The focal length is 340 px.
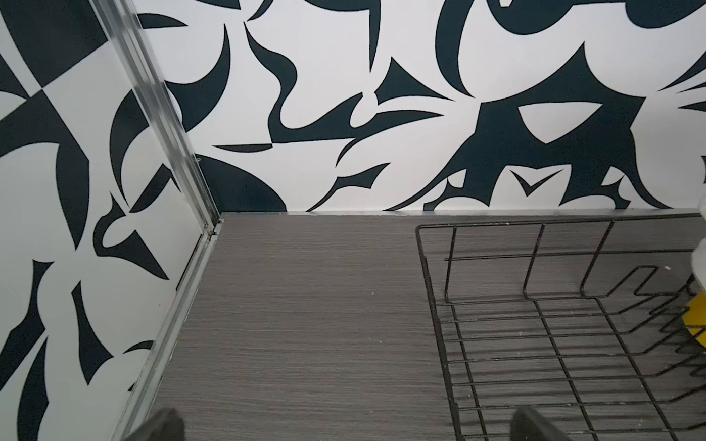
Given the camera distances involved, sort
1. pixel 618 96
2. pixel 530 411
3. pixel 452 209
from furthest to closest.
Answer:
1. pixel 452 209
2. pixel 618 96
3. pixel 530 411

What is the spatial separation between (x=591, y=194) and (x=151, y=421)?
2.365 feet

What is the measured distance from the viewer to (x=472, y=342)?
0.445m

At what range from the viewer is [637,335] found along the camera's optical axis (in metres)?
0.442

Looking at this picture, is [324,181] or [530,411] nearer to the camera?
[530,411]

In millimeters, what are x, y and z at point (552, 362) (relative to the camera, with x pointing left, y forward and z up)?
(-247, 421, -166)

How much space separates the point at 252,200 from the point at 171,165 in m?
0.150

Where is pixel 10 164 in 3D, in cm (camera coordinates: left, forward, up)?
(32.9, 31.6, 5.0)

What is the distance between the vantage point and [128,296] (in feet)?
1.525

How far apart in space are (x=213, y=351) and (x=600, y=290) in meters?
0.551

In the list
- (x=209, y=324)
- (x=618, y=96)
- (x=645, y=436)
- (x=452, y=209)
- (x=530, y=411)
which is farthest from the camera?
(x=452, y=209)

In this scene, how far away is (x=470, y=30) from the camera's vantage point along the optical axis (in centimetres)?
46.1

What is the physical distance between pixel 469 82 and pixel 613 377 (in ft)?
1.312

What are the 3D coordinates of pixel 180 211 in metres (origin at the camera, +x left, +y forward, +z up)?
(0.309, 0.598, 0.015)

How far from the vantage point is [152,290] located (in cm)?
51.7

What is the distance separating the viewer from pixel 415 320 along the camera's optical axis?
0.470m

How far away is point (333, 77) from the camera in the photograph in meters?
0.501

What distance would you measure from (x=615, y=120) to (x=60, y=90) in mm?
741

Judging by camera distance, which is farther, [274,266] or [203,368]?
[274,266]

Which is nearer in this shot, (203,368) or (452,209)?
(203,368)

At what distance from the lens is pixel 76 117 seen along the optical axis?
1.279ft

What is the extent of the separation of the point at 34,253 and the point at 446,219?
563mm

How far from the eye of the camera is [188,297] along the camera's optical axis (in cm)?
51.0
